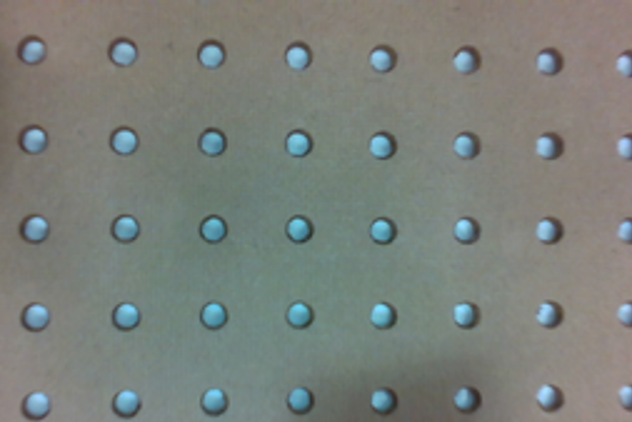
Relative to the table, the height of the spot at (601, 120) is 0.00 meters.
